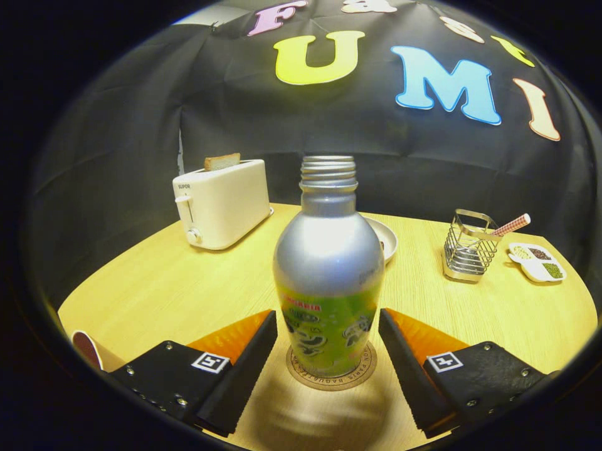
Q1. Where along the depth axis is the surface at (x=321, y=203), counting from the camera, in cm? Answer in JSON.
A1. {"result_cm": 9.3}

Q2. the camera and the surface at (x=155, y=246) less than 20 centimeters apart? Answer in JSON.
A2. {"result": false}

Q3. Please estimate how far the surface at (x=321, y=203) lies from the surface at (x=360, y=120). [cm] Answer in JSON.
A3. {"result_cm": 54.1}

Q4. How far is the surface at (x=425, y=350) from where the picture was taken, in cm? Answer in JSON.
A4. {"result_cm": 7.2}

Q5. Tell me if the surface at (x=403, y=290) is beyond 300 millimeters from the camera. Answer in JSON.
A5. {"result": false}

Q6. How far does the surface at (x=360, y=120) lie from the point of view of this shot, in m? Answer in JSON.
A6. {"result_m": 0.493}

